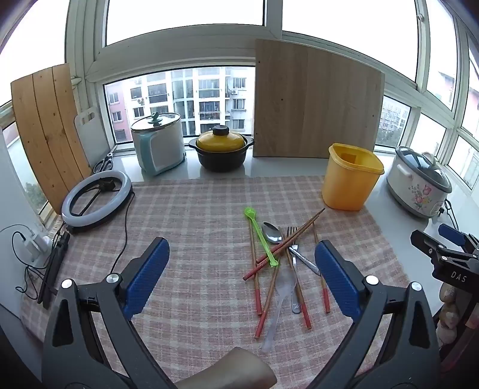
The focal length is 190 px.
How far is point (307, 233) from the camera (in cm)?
37.9
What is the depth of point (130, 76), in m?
0.49
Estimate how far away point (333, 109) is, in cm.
56.1
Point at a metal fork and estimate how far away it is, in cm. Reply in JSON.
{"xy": [295, 303], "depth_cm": 25.7}
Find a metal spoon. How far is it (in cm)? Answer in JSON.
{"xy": [271, 232], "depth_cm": 36.5}
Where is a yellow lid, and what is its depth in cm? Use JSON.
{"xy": [217, 141], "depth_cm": 51.4}
